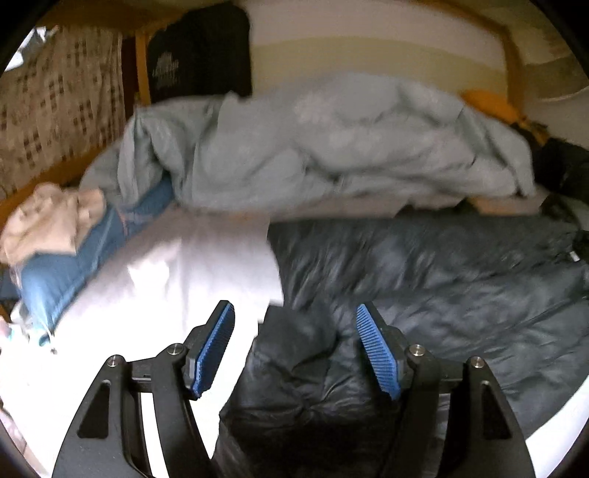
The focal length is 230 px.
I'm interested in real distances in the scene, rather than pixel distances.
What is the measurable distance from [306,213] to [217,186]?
0.223 meters

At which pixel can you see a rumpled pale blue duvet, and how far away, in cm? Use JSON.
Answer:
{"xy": [313, 147], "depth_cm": 46.6}

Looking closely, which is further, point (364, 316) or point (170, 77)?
point (170, 77)

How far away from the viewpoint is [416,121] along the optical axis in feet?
1.643

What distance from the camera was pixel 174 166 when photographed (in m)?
0.518

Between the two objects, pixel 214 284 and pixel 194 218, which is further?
pixel 194 218

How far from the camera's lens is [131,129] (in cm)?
36.3

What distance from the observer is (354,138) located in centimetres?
45.2

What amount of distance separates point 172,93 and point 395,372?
1.174m

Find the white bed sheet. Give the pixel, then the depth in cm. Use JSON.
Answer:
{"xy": [177, 279], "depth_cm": 29.4}

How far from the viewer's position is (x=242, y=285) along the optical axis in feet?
0.914

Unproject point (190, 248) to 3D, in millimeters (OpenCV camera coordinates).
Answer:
(-177, 5, 361)

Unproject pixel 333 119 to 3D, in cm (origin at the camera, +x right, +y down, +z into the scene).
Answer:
(10.0, -31.7, 49.9)

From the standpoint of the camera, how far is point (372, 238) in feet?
0.724

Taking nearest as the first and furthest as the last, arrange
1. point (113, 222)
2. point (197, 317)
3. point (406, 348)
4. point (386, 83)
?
point (406, 348), point (197, 317), point (113, 222), point (386, 83)

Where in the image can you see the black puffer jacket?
(423, 279)

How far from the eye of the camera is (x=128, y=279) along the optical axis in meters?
0.305

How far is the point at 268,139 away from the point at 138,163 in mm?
328

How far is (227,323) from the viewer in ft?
0.330

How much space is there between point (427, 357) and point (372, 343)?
2.8cm
